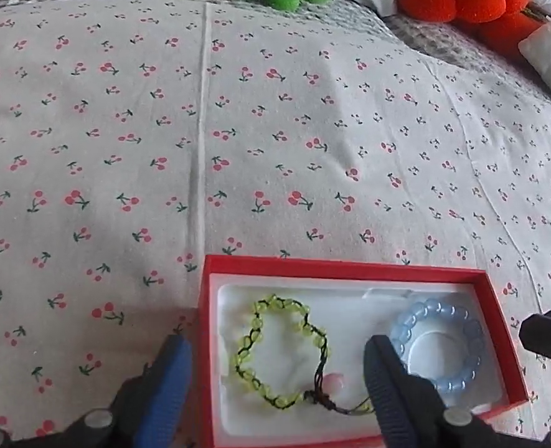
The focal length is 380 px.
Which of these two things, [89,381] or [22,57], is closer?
[89,381]

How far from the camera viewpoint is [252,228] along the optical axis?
255 mm

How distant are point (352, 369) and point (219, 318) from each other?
7.1 centimetres

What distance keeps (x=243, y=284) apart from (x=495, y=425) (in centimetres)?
19.9

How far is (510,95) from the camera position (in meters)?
0.47

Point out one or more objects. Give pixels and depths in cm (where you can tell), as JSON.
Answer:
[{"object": "red box", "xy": [357, 271], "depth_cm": 20.2}, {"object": "pale blue bead bracelet", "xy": [459, 329]}, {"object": "yellow-green beaded bracelet", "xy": [257, 361]}]

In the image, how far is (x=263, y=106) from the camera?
334mm

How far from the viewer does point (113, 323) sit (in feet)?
0.63

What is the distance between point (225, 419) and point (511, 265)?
0.937 feet

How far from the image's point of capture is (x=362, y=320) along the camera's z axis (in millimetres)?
198

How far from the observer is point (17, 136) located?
25.3cm

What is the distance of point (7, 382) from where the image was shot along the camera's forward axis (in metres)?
0.15

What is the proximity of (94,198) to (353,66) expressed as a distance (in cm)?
29.5

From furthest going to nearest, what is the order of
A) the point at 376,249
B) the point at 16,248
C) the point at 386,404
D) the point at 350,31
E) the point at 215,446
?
the point at 350,31, the point at 376,249, the point at 16,248, the point at 215,446, the point at 386,404

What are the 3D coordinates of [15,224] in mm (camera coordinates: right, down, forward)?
(-171, -3, 211)

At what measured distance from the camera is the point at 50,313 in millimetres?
184

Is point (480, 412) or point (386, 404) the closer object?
point (386, 404)

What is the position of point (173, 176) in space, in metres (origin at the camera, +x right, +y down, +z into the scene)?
(-0.072, -0.034, 0.265)
